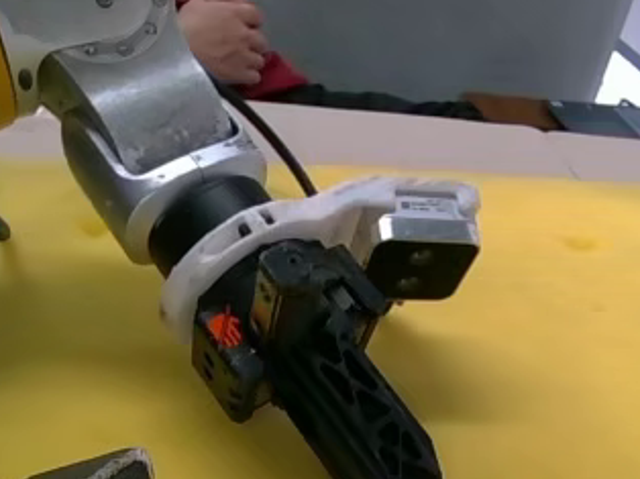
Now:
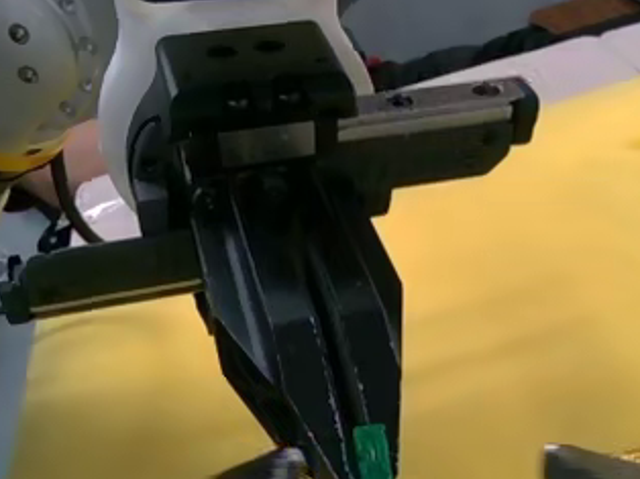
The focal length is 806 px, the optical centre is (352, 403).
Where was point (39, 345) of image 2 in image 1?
out of view
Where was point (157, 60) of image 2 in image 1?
moved
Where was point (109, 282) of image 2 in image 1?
moved
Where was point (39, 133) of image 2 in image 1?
moved
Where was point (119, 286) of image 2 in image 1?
moved
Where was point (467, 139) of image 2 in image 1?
moved
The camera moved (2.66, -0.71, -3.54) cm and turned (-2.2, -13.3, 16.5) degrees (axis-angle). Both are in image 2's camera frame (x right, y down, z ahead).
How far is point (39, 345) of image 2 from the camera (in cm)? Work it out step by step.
Match in image 1: out of view, so can't triangulate
Depth ≈ 40.9 cm
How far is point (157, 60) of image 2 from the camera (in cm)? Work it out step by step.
Match in image 1: it moved, so can't triangulate
Depth ≈ 15.4 cm
